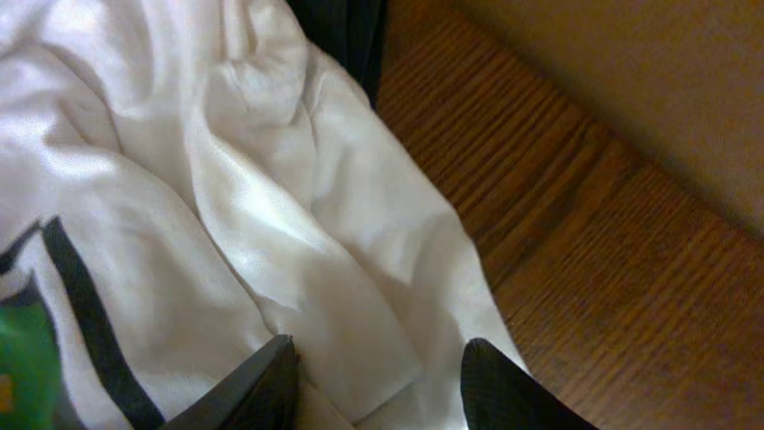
Is the dark garment located at (343, 23) to the right of the gripper?
no
Judging by the photo, is the white cloth located at (260, 225) left of the gripper fingertips or right of them?
left
Considering only up and down in the image, which one takes the gripper toward the white cloth located at (260, 225)?
up
